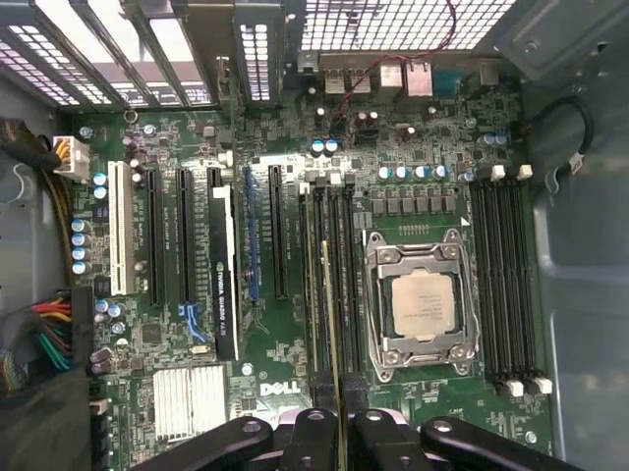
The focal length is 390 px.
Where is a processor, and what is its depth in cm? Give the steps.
Position in the image: (422, 307)
Endpoints: (423, 269), (423, 340)
Size in the image = 340 − 269 = 71 px
Actual size ≈ 4.8 cm
Depth = focal length × actual size ÷ size in the image = 390 × 4.8 ÷ 71 = 26.4 cm
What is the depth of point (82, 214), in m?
0.26
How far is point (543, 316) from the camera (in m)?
0.28
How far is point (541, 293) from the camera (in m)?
0.28
